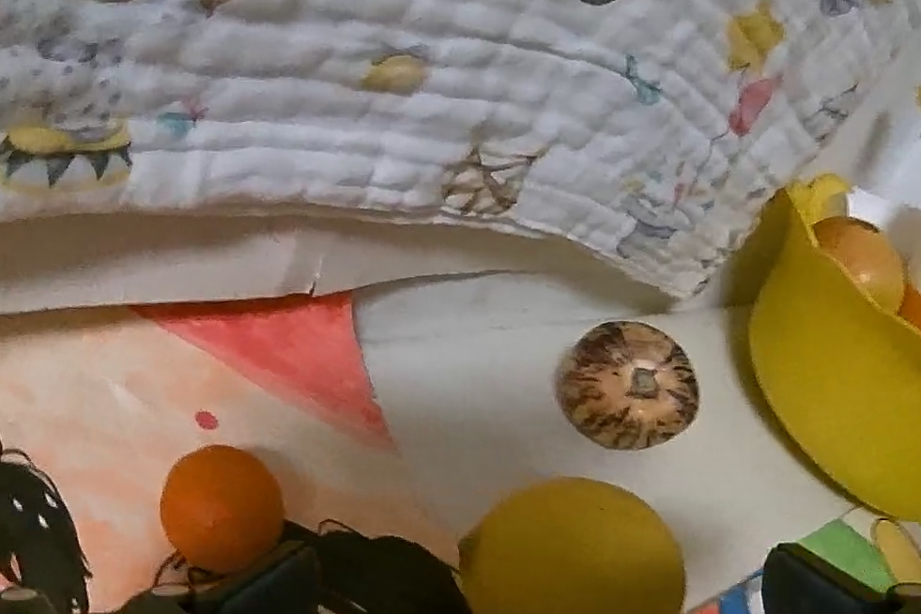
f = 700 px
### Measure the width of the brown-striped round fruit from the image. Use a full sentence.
The estimated width of the brown-striped round fruit is 5.2cm.

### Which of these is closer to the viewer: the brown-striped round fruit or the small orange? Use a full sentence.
Of the brown-striped round fruit and the small orange, the lower depth value goes to the small orange.

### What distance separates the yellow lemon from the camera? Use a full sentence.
In camera coordinates, the yellow lemon has a depth of 16.8cm.

